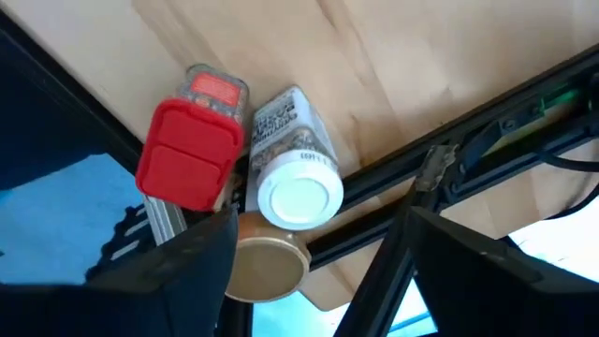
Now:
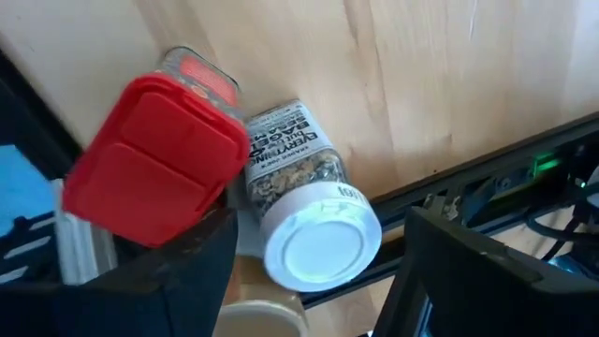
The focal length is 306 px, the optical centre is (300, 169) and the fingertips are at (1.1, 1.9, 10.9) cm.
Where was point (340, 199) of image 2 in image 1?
[300, 162]
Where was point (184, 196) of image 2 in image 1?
[207, 174]
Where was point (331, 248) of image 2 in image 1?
[304, 196]
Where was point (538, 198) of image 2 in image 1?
[558, 132]
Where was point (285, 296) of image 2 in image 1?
[284, 234]
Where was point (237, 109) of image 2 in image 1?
[236, 107]
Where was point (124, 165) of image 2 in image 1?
[165, 159]
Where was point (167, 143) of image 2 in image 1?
[187, 141]
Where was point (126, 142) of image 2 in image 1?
[163, 144]
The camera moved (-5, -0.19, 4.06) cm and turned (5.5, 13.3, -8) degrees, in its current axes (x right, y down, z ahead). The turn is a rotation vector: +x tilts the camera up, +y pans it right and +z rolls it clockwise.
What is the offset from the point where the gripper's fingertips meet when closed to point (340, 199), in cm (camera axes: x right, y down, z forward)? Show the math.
In image 1: (300, 162)
Lens distortion: small
Corrected for the turn = (300, 162) rotated by (-5.5, -13.3, 8) degrees = (227, 187)
Parallax in x = 227 - 340 = -113 px
Pixels from centre = 227 - 300 = -73 px
Depth = (focal length * move right - pixels from centre * move ahead) / parallax = (306 * (-5) - (-73) * 4.06) / (-113) = (-1530 - (-296.38)) / (-113) = -1233.62 / (-113) = 10.9 cm
Right of the camera = (x - centre x) * depth / focal length = (340 - 300) * 10.9 / 306 = 1.4 cm
Down from the camera = (y - centre y) * depth / focal length = (199 - 169) * 10.9 / 306 = 1.1 cm
From the fingertips = (right, down, depth) - fingertips = (1.4, 1.1, 10.9) - (1.1, 1.9, 10.9) = (0.3, -0.8, 0.0) cm
Would the fingertips close on that exact spot? yes
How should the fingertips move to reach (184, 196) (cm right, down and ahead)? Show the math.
In image 1: (207, 174)
Lens distortion: small
Corrected for the turn = (207, 174) rotated by (-5.5, -13.3, 8) degrees = (119, 186)
Parallax in x = 119 - 184 = -65 px
Pixels from centre = 119 - 300 = -181 px
Depth = (focal length * move right - pixels from centre * move ahead) / parallax = (306 * (-5) - (-181) * 4.06) / (-65) = (-1530 - (-734.86)) / (-65) = -795.14 / (-65) = 12.2 cm
Right of the camera = (x - centre x) * depth / focal length = (184 - 300) * 12.2 / 306 = -4.6 cm
Down from the camera = (y - centre y) * depth / focal length = (196 - 169) * 12.2 / 306 = 1.1 cm
From the fingertips = (right, down, depth) - fingertips = (-4.6, 1.1, 12.2) - (1.1, 1.9, 10.9) = (-5.7, -0.8, 1.3) cm
Would the fingertips close on that exact spot? no
